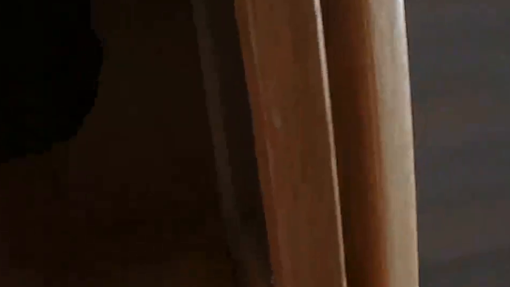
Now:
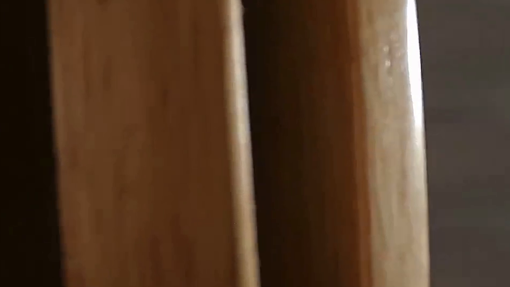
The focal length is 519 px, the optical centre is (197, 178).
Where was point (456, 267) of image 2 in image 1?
[472, 111]
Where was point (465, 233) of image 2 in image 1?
[481, 78]
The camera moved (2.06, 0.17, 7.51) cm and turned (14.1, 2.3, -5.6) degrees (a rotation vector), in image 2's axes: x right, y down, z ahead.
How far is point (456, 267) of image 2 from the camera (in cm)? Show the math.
Match in image 1: (472, 111)
Lens distortion: too large to triangulate
Depth ≈ 98.5 cm
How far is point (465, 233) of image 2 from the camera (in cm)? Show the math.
Match in image 1: (481, 78)
Lens distortion: too large to triangulate
Depth ≈ 99.4 cm
